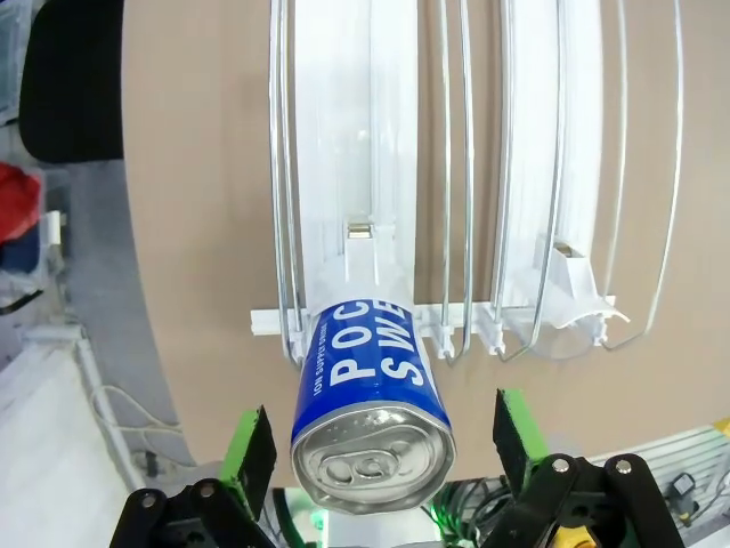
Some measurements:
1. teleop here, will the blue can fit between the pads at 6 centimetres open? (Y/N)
Y
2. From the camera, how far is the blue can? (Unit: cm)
Looks like 11.4 centimetres.
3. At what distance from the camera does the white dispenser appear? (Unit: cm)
I'd estimate 21.5 centimetres.
